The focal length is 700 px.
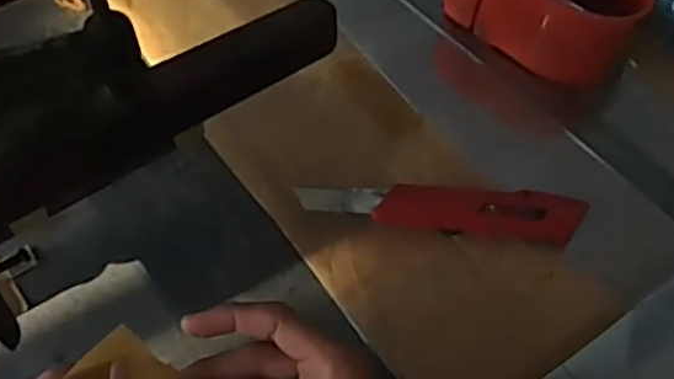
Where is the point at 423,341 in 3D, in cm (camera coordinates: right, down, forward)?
(5.1, 8.8, 39.6)

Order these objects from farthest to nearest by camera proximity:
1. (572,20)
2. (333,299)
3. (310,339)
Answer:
(572,20) > (333,299) > (310,339)

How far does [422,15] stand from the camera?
0.539 metres

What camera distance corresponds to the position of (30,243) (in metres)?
0.433

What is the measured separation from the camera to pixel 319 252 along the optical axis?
42.9cm

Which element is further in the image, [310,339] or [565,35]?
[565,35]

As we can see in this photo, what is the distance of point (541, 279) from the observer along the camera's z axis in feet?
1.359

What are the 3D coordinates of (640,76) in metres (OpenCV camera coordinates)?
(0.217, -0.080, 0.494)

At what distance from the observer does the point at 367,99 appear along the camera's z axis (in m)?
0.488

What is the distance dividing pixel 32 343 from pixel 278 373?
6.16 inches

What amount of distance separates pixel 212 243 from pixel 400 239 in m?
0.116

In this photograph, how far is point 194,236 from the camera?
0.436 meters

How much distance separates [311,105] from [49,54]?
0.191 metres

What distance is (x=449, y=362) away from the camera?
0.388 metres

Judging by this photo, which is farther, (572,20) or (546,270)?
(572,20)

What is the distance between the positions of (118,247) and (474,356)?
221 mm

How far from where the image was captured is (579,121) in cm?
48.4

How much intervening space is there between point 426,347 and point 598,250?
127mm

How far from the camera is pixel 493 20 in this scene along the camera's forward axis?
1.633 feet

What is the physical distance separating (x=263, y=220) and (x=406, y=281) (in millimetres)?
97

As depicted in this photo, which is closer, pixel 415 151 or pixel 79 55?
pixel 79 55

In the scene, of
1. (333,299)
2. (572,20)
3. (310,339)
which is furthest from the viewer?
(572,20)

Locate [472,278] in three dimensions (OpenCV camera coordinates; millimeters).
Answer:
(83, 54, 415)
